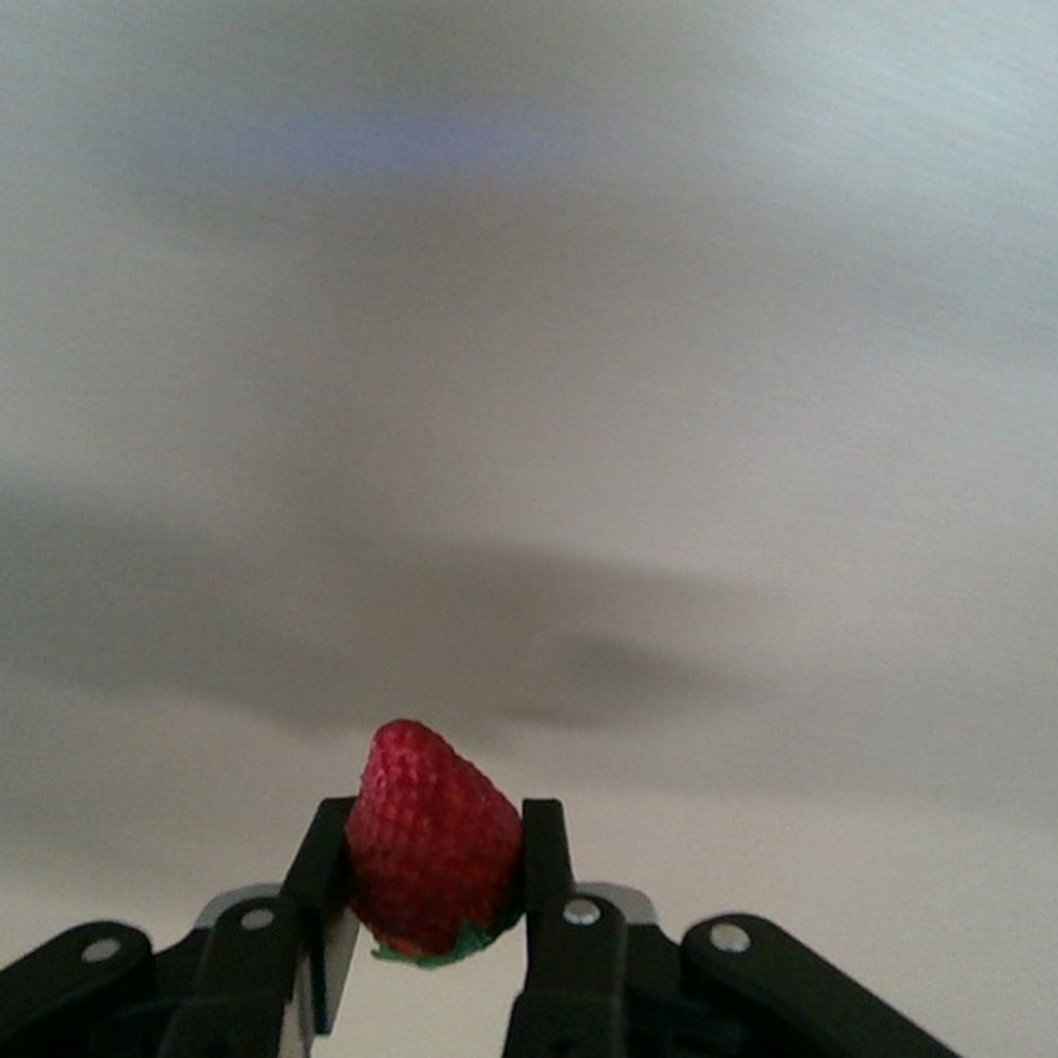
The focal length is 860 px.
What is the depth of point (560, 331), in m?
0.152
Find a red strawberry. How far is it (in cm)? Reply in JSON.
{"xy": [435, 832], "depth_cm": 13.9}
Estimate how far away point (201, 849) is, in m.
0.230
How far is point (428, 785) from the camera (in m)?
0.143
